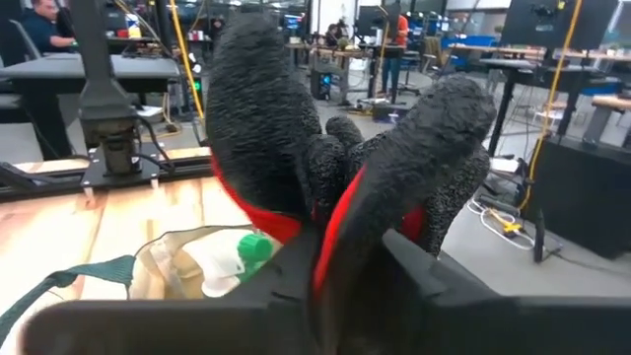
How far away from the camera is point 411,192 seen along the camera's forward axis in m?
0.074

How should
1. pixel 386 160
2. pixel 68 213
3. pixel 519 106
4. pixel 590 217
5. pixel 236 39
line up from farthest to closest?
pixel 519 106, pixel 590 217, pixel 68 213, pixel 236 39, pixel 386 160

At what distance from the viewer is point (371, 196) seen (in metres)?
0.077

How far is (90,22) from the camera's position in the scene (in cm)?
49.6

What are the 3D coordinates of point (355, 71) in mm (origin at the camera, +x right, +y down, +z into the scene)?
(716, -1803, 5333)

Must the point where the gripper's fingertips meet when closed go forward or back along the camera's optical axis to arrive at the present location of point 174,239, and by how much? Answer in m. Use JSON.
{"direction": "forward", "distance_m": 0.121}

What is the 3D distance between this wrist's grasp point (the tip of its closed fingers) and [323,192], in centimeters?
1.7

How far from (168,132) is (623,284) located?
3.813 meters

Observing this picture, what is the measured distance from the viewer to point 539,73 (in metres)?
2.170

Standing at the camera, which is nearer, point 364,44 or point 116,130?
point 116,130

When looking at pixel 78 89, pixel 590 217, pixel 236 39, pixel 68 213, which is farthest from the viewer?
pixel 590 217

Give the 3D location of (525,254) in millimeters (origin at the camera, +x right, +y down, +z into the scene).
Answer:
(1236, 439, 1829)

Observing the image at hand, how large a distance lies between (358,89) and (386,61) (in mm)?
718

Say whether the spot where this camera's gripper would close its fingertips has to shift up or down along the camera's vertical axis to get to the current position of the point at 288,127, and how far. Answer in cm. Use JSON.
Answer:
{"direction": "up", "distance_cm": 3.5}

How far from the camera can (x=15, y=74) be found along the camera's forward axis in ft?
2.777

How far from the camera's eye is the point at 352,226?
0.079 m

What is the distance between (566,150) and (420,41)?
4.626 metres

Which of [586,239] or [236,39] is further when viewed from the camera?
[586,239]

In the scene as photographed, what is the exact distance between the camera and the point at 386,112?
4.249 meters

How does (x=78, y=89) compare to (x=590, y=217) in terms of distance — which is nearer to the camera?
(x=78, y=89)

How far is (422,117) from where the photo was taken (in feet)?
0.239

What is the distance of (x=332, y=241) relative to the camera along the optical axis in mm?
83

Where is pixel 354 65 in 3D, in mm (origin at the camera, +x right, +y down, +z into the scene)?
(701, -1905, 5340)

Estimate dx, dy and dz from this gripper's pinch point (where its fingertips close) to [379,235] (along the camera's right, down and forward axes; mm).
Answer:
(6, -4, -28)

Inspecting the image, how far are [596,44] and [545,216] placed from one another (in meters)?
1.070

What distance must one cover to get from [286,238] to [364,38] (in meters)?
4.792

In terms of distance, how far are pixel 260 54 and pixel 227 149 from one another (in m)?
0.033
